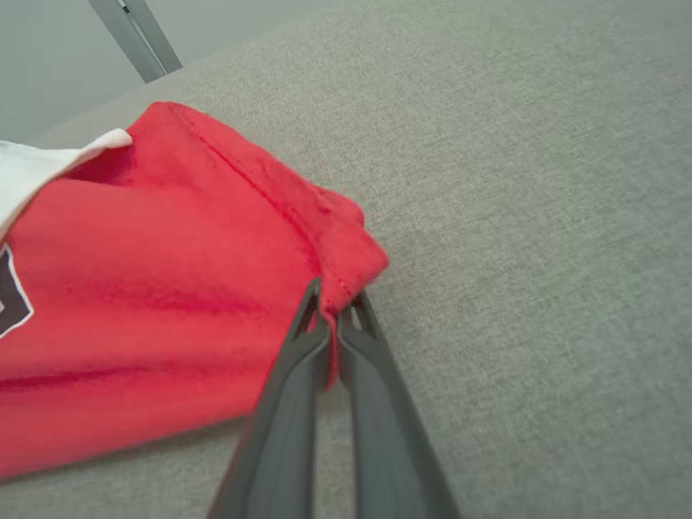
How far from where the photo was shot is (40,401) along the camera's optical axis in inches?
4.87

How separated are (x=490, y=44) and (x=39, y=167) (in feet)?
0.854

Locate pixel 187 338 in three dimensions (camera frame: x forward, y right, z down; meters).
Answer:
(0.126, -0.058, 0.029)

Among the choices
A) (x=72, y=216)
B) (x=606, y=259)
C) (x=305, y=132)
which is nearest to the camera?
(x=606, y=259)

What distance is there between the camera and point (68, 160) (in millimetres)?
168

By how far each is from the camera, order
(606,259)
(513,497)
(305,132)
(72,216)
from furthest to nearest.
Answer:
1. (305,132)
2. (72,216)
3. (606,259)
4. (513,497)

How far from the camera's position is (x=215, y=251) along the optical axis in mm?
140

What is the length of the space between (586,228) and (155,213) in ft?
0.569

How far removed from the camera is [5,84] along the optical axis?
1.732 feet

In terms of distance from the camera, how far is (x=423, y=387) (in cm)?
11.4

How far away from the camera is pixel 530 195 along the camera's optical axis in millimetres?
145

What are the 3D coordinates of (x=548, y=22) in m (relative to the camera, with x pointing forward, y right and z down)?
(0.219, 0.123, -0.145)

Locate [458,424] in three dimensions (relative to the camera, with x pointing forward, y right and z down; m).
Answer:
(0.108, 0.033, 0.049)

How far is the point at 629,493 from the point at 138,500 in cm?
14.5

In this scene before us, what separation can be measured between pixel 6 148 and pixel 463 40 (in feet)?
0.902

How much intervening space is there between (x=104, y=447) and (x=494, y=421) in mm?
129

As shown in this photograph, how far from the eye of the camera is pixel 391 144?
177 millimetres

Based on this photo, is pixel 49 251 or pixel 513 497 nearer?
pixel 513 497

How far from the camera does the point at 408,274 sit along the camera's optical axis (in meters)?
0.136

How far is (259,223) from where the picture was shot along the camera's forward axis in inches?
5.85

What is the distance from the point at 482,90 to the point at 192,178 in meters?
0.155

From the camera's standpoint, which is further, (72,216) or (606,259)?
(72,216)

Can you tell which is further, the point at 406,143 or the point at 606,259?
the point at 406,143
